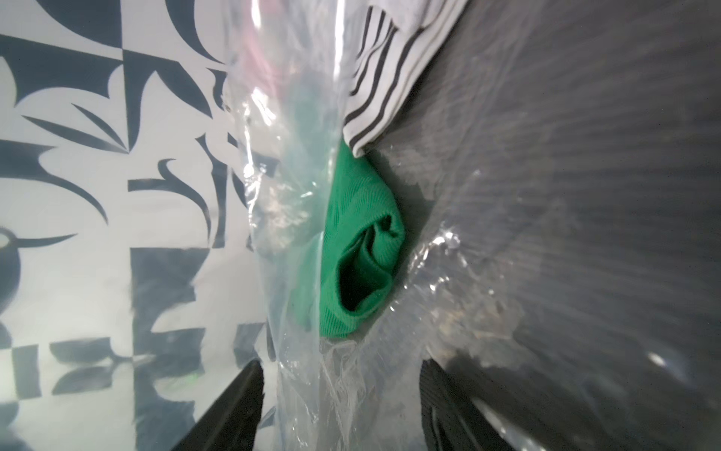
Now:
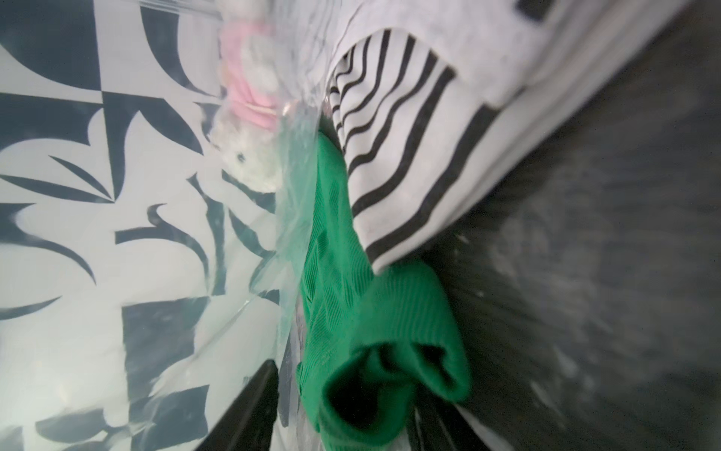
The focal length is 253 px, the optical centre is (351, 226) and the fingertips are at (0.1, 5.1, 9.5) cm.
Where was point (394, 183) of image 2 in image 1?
[368, 102]
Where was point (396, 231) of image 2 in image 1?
[367, 128]
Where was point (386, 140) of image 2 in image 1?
[364, 78]
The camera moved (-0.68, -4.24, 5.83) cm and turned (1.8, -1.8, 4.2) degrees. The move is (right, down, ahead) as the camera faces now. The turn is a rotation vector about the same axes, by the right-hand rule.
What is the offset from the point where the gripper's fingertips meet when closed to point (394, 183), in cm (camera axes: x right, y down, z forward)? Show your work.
Match in image 1: (368, 102)
Lens distortion: small, but non-square pixels can throw off triangulation
Depth by eye ≈ 7.8 cm
Right of the camera = (x − centre x) × depth ÷ focal length = (394 − 351) × 7.8 ÷ 253 = 1.3 cm
Down from the camera = (y − centre y) × depth ÷ focal length = (183 − 226) × 7.8 ÷ 253 = -1.3 cm
Offset = (right, down, depth) − fingertips = (1.3, -1.3, 7.8) − (0.1, 5.1, 9.5) = (1.2, -6.4, -1.7) cm
If I closed now, would that point be between the fingertips? no
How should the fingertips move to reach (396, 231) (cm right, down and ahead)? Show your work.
Match in image 1: (367, 128)
Lens distortion: small, but non-square pixels can throw off triangulation
Depth by eye ≈ 7.5 cm
Right of the camera = (x − centre x) × depth ÷ focal length = (396 − 351) × 7.5 ÷ 253 = 1.3 cm
Down from the camera = (y − centre y) × depth ÷ focal length = (231 − 226) × 7.5 ÷ 253 = 0.1 cm
Offset = (right, down, depth) − fingertips = (1.3, 0.1, 7.5) − (0.1, 5.1, 9.5) = (1.2, -5.0, -2.0) cm
If I closed now, would that point be between the fingertips? no
